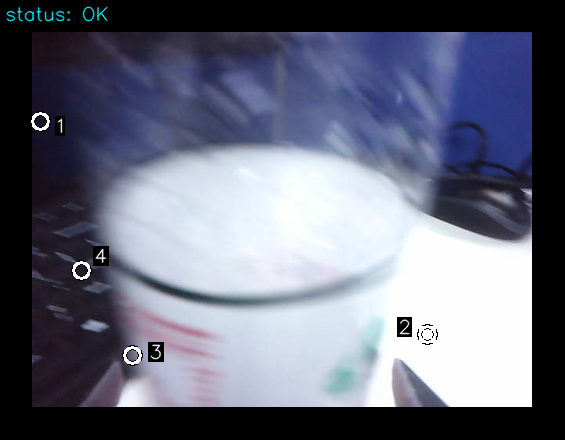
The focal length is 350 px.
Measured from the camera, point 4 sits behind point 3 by 3.4 cm.
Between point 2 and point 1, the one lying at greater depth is point 1.
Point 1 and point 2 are 37.1 cm apart.
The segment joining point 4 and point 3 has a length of 6.6 cm.
